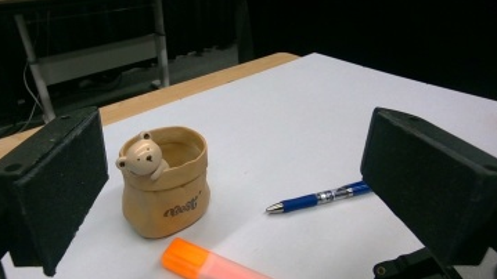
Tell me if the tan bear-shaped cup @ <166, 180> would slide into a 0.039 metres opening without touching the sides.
nope
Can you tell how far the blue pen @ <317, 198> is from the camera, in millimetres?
311
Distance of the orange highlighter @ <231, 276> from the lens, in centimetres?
23.4
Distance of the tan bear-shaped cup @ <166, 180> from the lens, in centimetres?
24.7
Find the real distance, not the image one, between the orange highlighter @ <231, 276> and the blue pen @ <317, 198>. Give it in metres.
0.129
